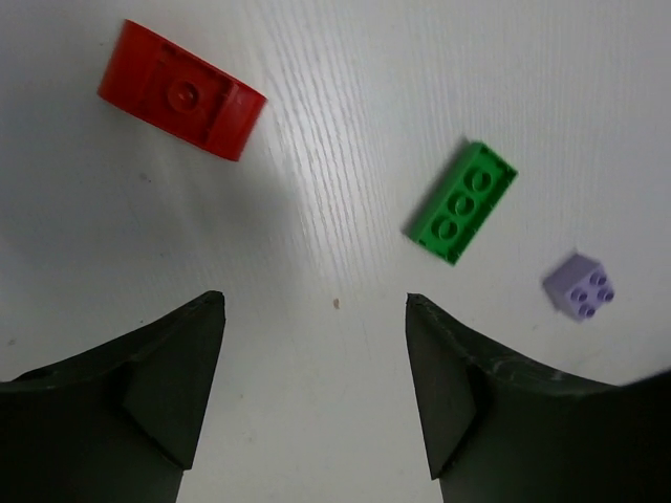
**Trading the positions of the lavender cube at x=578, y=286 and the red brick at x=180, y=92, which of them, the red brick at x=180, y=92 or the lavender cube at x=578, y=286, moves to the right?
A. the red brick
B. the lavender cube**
A.

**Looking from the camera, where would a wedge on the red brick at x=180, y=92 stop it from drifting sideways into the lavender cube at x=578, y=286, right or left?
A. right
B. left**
A.

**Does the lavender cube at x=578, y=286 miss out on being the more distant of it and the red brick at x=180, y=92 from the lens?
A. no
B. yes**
A.

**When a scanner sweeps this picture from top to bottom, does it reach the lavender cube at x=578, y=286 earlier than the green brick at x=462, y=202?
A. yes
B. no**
B.

